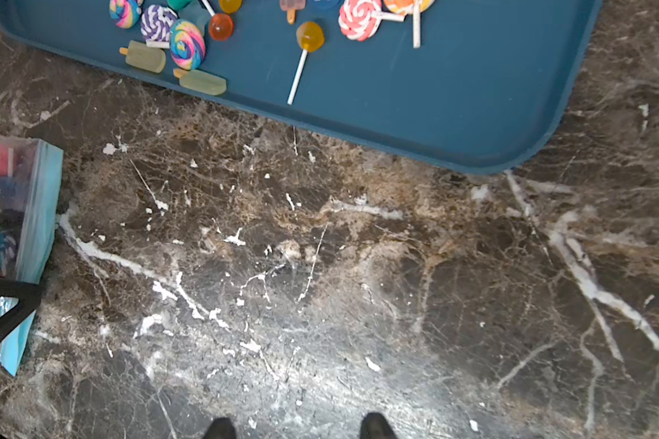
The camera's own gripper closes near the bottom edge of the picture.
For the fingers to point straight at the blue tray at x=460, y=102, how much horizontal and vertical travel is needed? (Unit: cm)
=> right 8.3, then up 4.9
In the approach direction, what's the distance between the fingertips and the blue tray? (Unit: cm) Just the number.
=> 14.0
